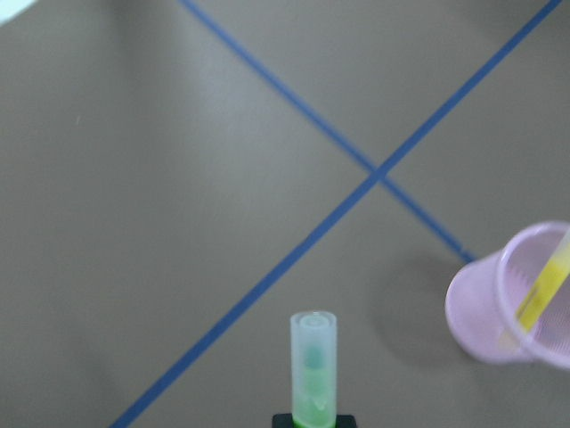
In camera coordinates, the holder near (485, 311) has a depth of 30.2 centimetres.
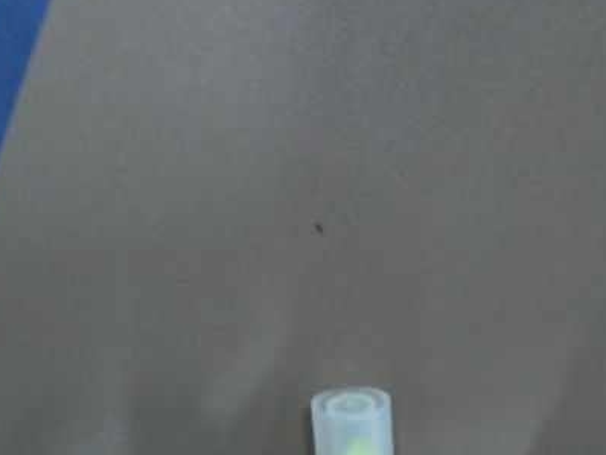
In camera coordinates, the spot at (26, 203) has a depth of 13.6 centimetres.
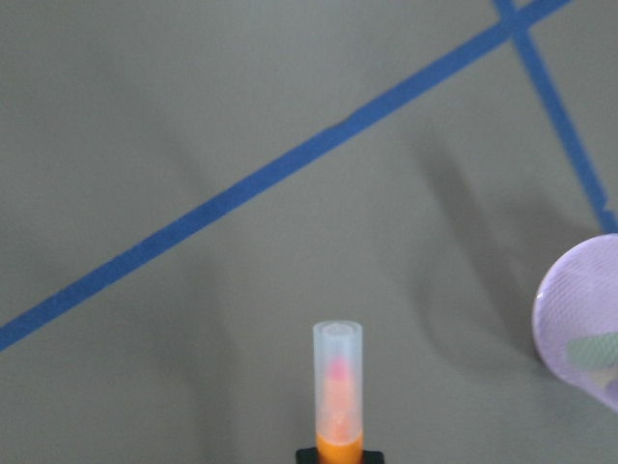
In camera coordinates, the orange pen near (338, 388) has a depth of 14.8 centimetres.
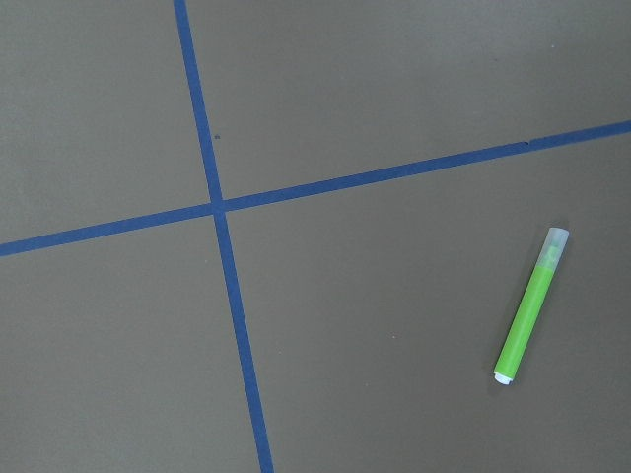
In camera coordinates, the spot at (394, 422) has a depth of 37.3 centimetres.
